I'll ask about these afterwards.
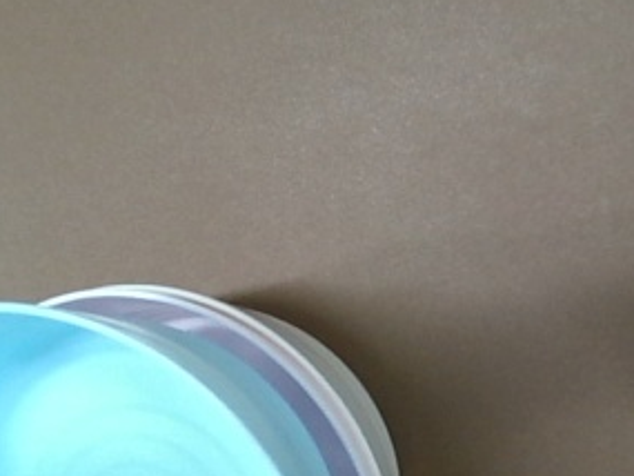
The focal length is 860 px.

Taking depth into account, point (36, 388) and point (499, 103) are 12.9 centimeters apart.
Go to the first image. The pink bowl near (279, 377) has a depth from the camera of 19.1 centimeters.
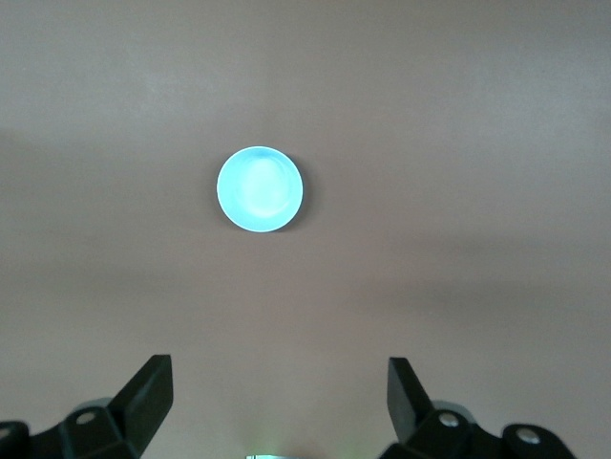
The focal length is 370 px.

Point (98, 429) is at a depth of 10.4 centimeters.
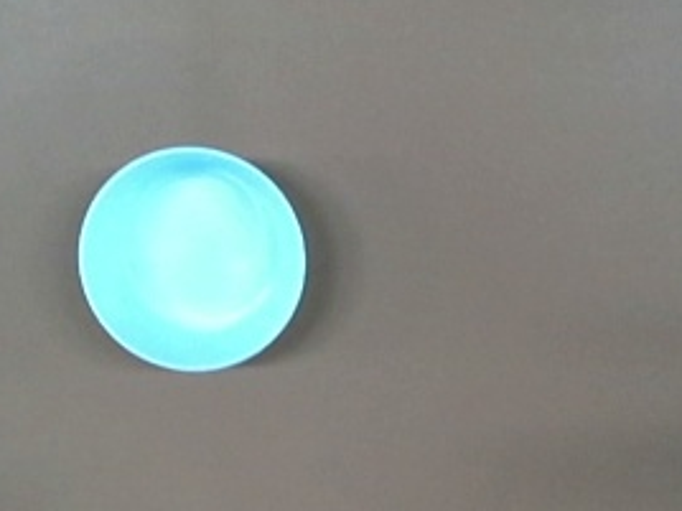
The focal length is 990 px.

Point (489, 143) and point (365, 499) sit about 22.1 centimeters from each other.
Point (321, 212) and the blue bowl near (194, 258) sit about 7.7 centimeters from each other.
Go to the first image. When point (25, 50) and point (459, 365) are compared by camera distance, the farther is point (25, 50).
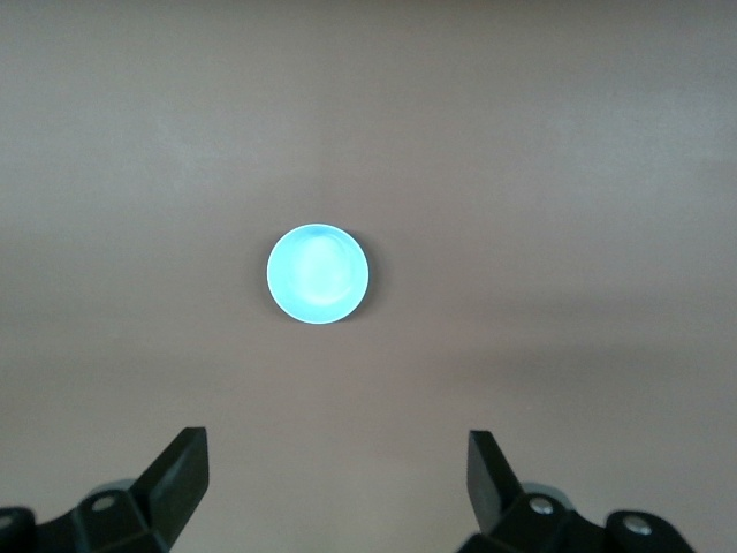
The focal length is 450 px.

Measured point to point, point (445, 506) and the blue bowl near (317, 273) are 36.8 centimeters apart.
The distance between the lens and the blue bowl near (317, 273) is 56.5 centimeters.
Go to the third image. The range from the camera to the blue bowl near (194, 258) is 56.0 centimeters.
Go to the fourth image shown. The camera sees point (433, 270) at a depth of 56.7 centimeters.
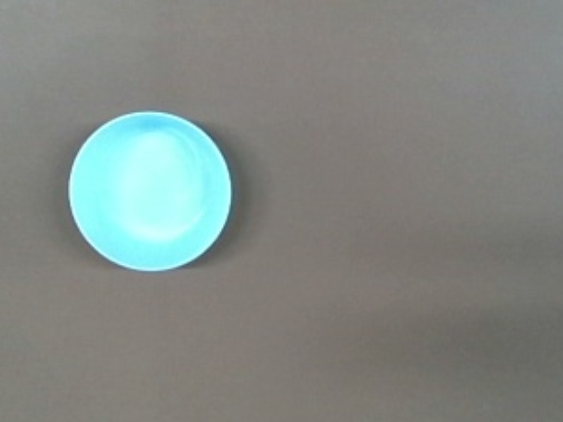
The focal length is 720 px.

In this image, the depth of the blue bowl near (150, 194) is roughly 56.1 centimeters.
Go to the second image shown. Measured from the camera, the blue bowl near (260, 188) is 55.3 centimeters away.
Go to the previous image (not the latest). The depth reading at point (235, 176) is 55.4 centimeters.
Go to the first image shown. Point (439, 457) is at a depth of 22.2 centimeters.
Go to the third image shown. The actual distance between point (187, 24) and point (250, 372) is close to 19.9 centimeters.
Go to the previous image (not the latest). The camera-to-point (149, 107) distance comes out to 54.3 centimeters.
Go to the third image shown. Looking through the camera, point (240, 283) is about 56.1 centimeters away.
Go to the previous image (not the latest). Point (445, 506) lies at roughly 61.5 centimeters from the camera.
